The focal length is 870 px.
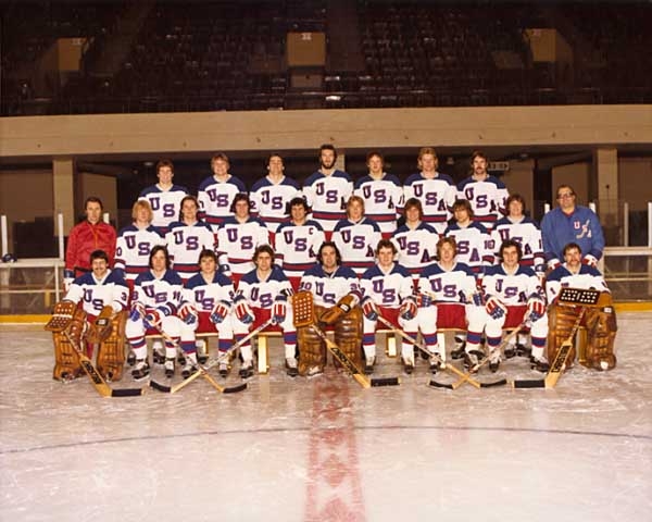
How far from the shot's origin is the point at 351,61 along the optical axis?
17484 mm

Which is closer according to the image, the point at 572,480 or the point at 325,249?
the point at 572,480

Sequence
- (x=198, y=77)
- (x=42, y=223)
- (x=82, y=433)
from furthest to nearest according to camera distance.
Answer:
(x=198, y=77)
(x=42, y=223)
(x=82, y=433)

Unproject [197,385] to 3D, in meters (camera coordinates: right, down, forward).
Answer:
(-0.75, 0.73, 5.12)

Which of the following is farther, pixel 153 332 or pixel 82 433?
pixel 153 332

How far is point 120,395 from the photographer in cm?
480

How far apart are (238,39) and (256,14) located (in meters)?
1.41

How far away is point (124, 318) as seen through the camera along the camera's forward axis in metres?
5.37

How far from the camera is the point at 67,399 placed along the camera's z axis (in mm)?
4805

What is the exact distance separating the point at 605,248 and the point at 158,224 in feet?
17.7

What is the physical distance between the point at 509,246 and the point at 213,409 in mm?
2136

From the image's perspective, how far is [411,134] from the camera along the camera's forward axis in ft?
46.0

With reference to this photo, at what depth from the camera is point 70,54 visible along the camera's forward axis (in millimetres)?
17875

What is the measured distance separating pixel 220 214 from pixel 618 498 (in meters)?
3.78

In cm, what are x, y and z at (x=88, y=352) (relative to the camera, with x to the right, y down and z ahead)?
(-153, 59, 565)

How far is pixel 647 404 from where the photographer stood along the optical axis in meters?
4.35

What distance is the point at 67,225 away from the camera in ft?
36.8

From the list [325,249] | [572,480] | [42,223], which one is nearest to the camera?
[572,480]

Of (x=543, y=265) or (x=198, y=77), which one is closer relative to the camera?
(x=543, y=265)

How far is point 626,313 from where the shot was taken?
8258 mm

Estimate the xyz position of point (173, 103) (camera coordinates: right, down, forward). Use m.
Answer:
(-2.58, -2.65, 14.75)

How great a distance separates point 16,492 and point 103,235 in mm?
3099

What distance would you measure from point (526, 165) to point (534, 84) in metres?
2.20
